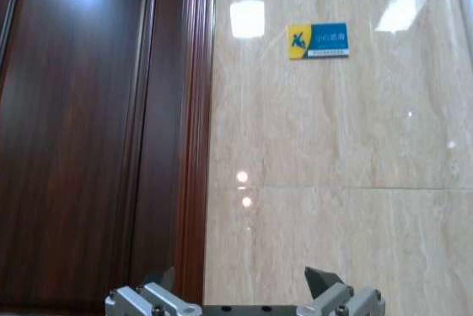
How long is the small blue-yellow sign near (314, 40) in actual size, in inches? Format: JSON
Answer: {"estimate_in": 5.0}
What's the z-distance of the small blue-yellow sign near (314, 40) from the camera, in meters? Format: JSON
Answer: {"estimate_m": 0.599}
